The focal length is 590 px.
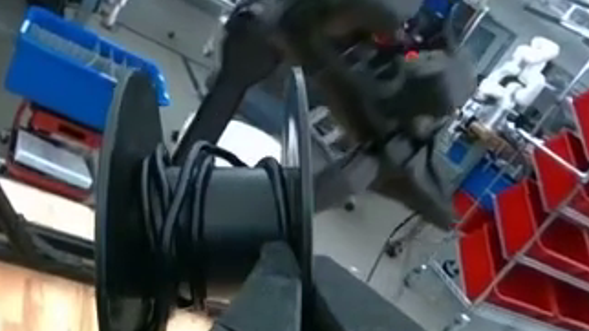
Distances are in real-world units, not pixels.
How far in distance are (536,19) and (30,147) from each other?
172.13 inches

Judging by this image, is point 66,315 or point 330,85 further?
point 66,315

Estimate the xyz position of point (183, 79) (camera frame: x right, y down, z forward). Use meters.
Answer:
(-0.806, -0.619, 4.228)

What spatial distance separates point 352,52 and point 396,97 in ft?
0.145

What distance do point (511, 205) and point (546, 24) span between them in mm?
2355

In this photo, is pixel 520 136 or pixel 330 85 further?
pixel 520 136

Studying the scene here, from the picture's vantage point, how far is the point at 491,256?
332.0 cm

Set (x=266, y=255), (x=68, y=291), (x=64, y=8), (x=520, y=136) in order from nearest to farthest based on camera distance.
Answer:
(x=266, y=255), (x=68, y=291), (x=64, y=8), (x=520, y=136)

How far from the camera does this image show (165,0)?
479.8 centimetres

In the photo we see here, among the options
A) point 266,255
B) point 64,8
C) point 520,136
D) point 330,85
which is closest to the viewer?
point 266,255

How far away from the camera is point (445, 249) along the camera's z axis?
3.733 m

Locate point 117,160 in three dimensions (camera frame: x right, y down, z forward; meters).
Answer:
(-0.036, -0.001, 0.117)

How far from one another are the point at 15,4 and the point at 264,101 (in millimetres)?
1276

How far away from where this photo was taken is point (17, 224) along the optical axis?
68.6 cm

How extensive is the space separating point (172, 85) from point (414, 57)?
3.706 metres

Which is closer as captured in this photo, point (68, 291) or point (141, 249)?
point (141, 249)

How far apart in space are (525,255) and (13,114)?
8.639 feet

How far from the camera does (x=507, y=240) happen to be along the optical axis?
3.267m

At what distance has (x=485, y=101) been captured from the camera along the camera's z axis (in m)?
3.590

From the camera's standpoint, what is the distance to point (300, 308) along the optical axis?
0.082 meters

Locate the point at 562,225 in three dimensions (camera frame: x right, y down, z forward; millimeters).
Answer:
(1435, 327, 3304)

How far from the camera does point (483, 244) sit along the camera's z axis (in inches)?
133.74

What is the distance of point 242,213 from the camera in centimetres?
12.3
